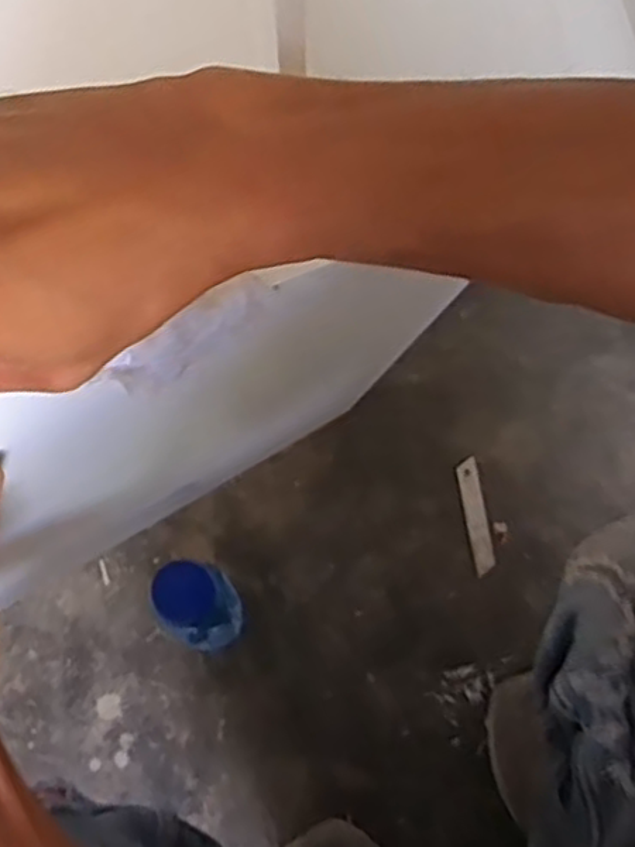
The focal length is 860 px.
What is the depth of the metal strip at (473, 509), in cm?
78.3
